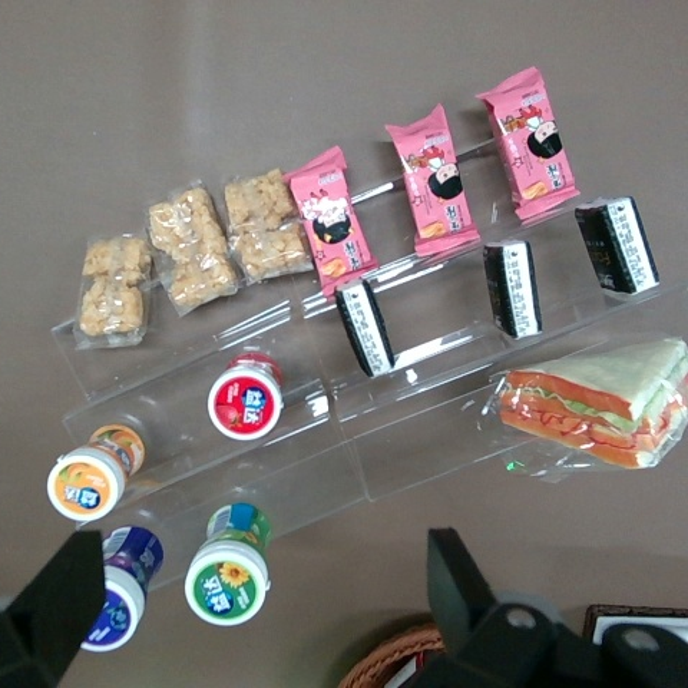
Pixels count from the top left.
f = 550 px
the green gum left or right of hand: Left.
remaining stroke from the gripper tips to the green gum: 19.9 centimetres.
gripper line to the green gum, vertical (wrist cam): 13.6 centimetres down.
